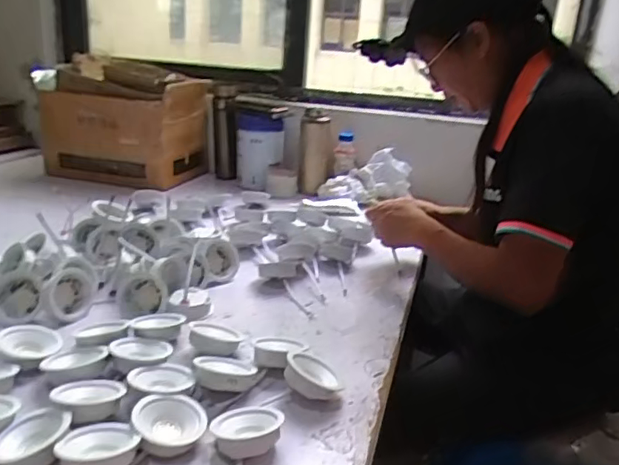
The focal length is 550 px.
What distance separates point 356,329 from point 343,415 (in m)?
0.19

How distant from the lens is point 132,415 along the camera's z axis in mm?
552

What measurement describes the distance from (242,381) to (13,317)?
0.37 meters

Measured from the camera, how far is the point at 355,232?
116.5 centimetres

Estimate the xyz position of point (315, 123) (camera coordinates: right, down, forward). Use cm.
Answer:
(1.5, -28.8, 144.9)

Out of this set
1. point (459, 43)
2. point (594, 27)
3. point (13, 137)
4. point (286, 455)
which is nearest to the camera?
point (286, 455)

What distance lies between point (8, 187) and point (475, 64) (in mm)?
1317

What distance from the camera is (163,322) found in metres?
0.75

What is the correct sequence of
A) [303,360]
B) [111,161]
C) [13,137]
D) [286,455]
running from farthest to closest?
[13,137] > [111,161] > [303,360] > [286,455]

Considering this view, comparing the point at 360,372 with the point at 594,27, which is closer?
the point at 360,372

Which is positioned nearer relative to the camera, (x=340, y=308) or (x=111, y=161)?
(x=340, y=308)

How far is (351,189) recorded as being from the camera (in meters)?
1.42

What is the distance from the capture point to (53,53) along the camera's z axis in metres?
2.08

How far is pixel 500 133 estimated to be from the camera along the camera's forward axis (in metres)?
0.81

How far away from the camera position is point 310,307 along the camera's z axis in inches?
33.88

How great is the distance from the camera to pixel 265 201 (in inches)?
53.82

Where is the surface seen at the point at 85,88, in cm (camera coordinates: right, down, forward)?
(-59.1, -38.0, 145.1)

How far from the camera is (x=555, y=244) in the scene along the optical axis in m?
0.72

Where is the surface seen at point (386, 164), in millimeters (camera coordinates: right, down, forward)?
(200, -179, 1434)

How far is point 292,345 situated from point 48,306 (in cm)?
36.7

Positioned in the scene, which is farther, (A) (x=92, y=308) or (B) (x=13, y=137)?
(B) (x=13, y=137)

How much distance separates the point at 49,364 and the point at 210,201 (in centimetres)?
71.2

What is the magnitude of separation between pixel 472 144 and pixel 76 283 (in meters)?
1.04
